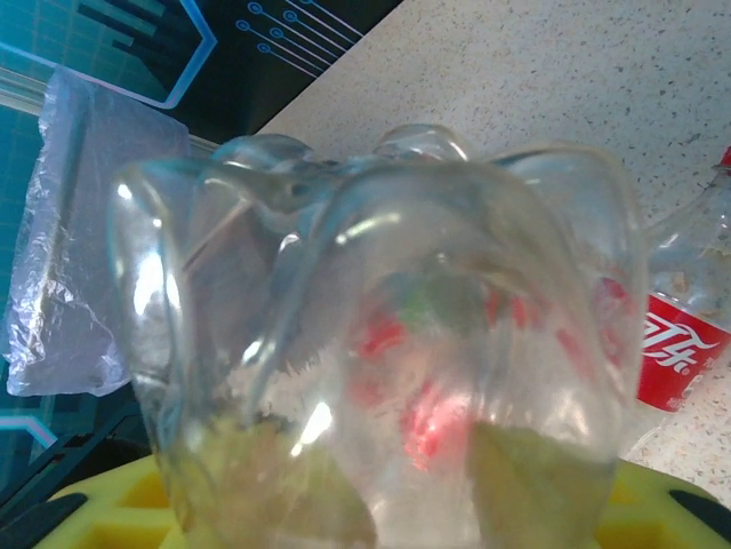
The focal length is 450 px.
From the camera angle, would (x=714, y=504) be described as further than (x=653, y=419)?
No

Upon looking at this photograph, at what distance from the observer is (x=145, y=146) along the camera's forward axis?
34.7cm

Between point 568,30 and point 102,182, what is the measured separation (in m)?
0.358

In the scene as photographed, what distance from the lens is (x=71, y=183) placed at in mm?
298

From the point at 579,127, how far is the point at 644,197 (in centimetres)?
7.3

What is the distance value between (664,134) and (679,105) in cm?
1.7

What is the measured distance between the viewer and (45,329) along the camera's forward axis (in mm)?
307

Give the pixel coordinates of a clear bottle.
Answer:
[377, 321]

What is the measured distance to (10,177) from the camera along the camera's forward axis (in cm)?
68.5

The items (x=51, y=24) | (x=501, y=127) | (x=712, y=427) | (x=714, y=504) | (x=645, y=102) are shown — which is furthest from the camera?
(x=51, y=24)

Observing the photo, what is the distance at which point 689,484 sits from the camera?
0.065m

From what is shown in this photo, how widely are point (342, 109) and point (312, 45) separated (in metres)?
0.104

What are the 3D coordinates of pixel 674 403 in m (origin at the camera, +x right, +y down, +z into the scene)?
(0.145, 0.059, 0.209)

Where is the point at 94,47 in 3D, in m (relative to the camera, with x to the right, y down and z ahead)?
(-0.386, -0.327, 0.626)

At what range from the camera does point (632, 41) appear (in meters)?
0.292

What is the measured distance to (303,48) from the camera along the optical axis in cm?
60.5

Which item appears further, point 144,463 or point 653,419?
point 653,419

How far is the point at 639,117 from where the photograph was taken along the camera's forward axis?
0.921ft
